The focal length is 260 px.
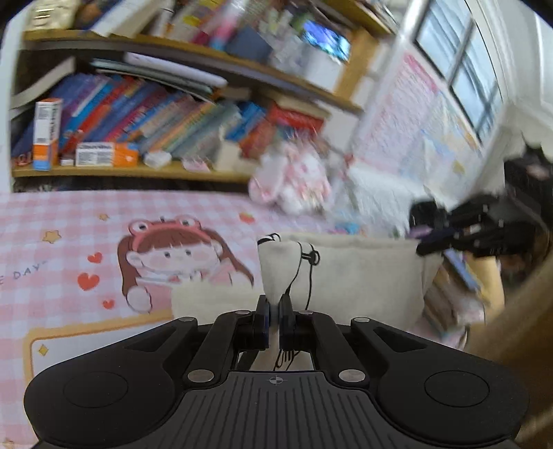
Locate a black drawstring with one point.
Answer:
[312, 256]

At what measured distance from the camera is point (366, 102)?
67.1cm

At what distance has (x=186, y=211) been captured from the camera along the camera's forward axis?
19.41 inches

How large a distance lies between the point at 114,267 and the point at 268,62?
0.495 m

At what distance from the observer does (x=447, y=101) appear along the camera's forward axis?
131.4 centimetres

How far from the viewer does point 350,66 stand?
0.612 metres

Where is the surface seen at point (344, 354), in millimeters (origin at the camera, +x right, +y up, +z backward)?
(20, -35, -69)

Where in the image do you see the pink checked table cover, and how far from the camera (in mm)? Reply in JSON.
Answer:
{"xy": [69, 221], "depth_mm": 332}

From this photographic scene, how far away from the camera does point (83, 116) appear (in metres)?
0.386

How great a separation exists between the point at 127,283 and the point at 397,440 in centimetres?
34.6

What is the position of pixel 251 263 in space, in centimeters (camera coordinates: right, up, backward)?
(-4.5, -4.5, -43.4)

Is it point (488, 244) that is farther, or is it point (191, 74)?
point (191, 74)

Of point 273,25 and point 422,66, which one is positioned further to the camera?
point 422,66

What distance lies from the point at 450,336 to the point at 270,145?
0.661 metres

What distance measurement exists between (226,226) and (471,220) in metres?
0.418

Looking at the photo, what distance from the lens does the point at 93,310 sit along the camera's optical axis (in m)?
0.241

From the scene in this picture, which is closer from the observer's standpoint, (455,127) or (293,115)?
(293,115)

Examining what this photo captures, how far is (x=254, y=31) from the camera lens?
40.3 centimetres

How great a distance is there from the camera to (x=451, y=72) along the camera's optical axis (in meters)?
1.149

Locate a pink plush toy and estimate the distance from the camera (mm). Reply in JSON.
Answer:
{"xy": [294, 187], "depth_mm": 616}

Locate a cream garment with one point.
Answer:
(359, 266)
